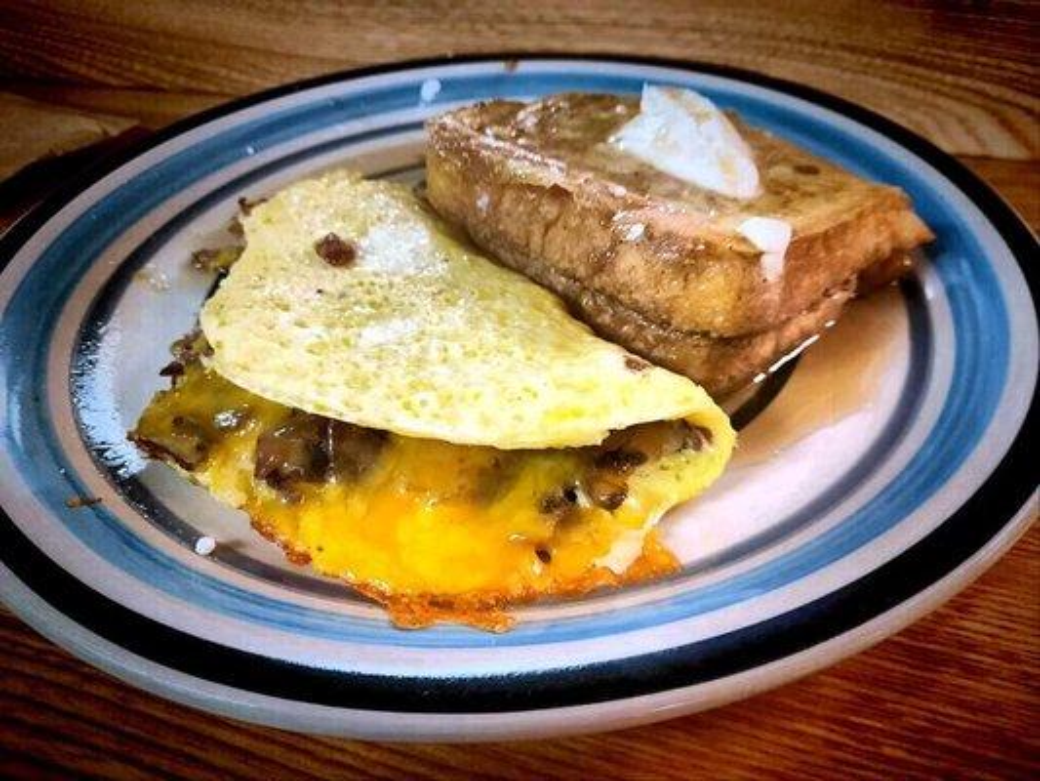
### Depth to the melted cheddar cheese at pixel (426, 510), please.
39.7cm

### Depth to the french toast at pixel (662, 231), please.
42.9cm

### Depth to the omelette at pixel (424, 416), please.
39.4cm

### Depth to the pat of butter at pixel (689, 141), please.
45.5cm

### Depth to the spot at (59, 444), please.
41.4cm

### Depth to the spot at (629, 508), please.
40.2cm

